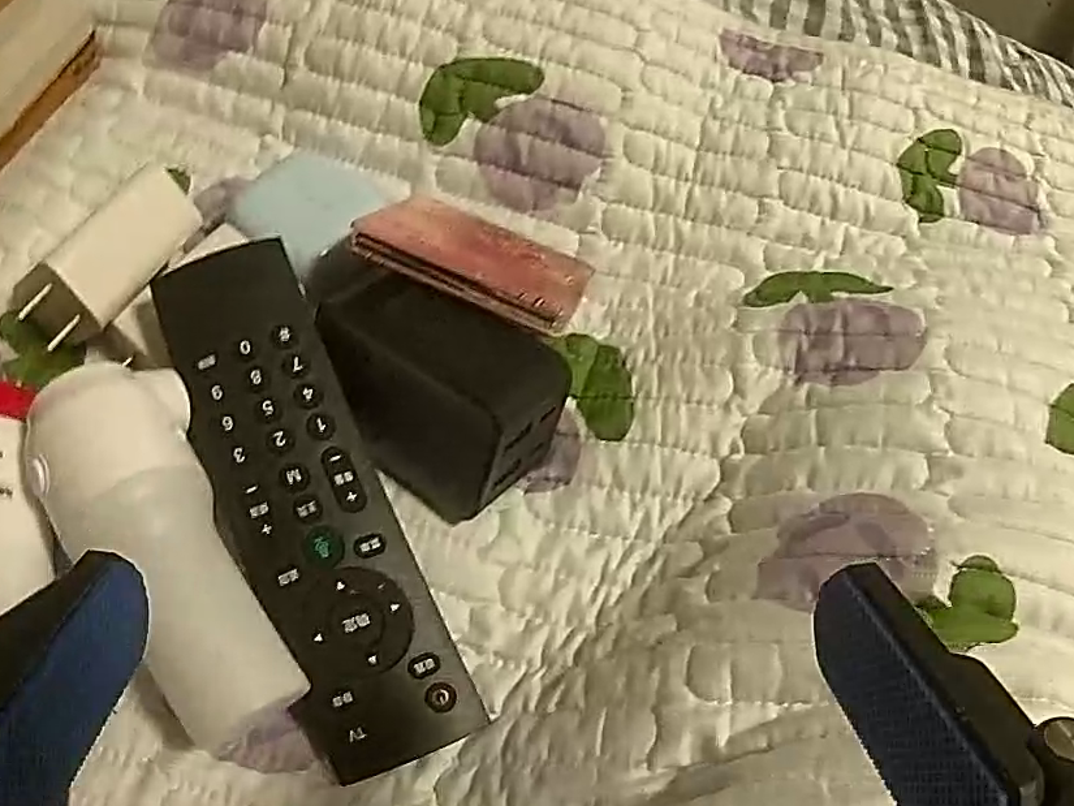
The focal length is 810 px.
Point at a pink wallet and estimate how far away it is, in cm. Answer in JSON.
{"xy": [474, 261], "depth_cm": 23.9}
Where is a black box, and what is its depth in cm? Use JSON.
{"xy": [440, 384], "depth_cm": 20.4}
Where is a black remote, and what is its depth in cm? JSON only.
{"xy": [303, 470], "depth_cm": 20.1}
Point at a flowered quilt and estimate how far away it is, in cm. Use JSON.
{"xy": [811, 367], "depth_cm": 23.7}
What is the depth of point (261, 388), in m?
0.21
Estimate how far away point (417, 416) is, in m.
0.21
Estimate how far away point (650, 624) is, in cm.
19.4
